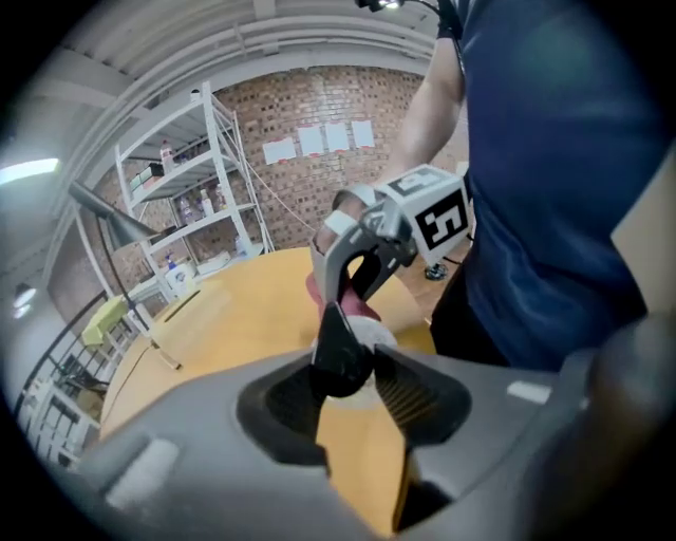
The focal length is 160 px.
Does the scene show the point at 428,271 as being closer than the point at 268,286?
No

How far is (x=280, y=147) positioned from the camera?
122.2cm

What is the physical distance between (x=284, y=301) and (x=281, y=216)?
139.0 centimetres

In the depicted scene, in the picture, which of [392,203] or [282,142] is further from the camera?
[282,142]

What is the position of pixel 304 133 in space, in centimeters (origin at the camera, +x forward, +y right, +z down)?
(121.5, -38.2, -127.5)

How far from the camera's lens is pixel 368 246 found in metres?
0.154

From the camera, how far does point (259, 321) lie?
1.063ft

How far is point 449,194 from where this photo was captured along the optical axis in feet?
0.366

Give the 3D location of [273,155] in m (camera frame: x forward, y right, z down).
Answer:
(1.239, -0.678, -1.060)

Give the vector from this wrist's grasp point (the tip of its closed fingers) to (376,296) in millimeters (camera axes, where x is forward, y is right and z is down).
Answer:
(223, 59, 7)

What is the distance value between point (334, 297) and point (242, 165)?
1670 millimetres

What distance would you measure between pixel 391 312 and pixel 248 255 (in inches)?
43.52

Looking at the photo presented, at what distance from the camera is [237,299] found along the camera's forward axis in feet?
1.376

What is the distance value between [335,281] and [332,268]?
0.014 metres

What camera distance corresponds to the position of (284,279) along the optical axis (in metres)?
0.471

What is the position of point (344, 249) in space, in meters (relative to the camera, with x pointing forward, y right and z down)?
(0.148, 0.000, -0.017)

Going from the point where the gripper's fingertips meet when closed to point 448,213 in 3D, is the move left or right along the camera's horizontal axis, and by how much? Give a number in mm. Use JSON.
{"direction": "right", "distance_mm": 84}

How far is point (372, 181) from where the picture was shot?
157.3 cm

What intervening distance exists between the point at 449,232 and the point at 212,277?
875 mm

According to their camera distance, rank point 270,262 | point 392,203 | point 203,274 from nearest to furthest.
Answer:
1. point 392,203
2. point 270,262
3. point 203,274

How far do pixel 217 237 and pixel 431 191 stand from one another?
77.15 inches

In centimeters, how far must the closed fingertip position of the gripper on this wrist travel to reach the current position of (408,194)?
12.0

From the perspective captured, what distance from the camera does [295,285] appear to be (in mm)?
430

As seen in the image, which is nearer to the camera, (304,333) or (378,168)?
(304,333)

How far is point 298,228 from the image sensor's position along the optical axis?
161.8 centimetres

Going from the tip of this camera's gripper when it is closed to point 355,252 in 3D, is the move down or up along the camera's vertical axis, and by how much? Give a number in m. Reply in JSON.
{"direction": "up", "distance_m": 0.069}

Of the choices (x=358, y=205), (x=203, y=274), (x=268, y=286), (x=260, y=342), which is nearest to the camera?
(x=358, y=205)
